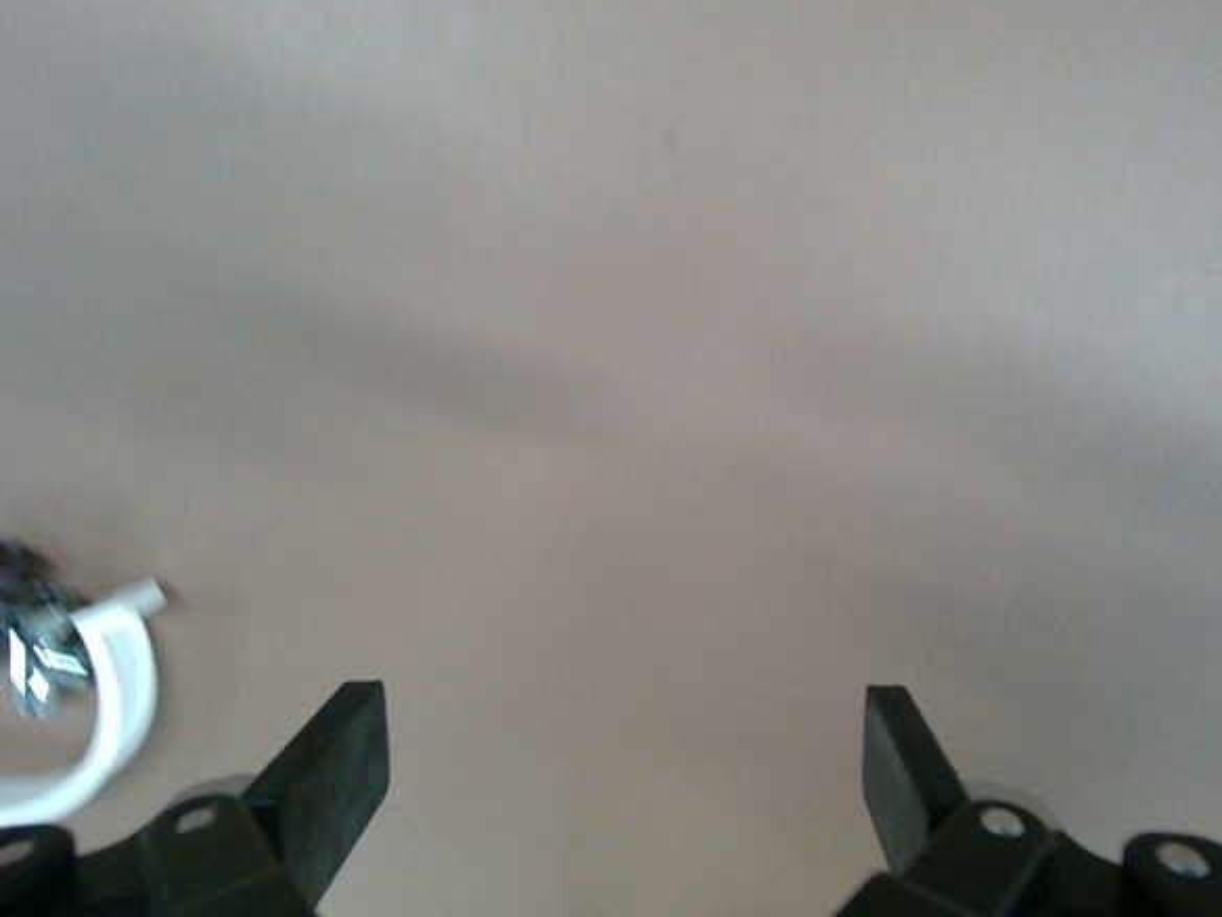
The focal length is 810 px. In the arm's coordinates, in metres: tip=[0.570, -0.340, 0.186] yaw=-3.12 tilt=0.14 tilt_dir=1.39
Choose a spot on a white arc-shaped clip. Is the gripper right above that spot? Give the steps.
White arc-shaped clip: pixel (114, 633)
Spot straight below the gripper: (664, 469)
Gap right in the picture ≈ -0.250 m
Gap up in the picture ≈ -0.072 m
Picture right, in the arm's axes = (cos(yaw), sin(yaw)) = (cos(-3.12), sin(-3.12)) = (-1.000, -0.022)
Picture up, in the arm's axes = (-sin(yaw), cos(yaw)) = (0.022, -1.000)
Move = gap right × picture right + gap up × picture up = -0.250 × (-1.000, -0.022) + (-0.072) × (0.022, -1.000) = (0.248, 0.077) m
New position = tip + move = (0.570, -0.340) + (0.248, 0.077) = (0.818, -0.263) m
Length of the move = √(0.248² + 0.077²) = 0.260 m
Lined up (within 0.02 m)? 0.260 ≥ 0.02, so no
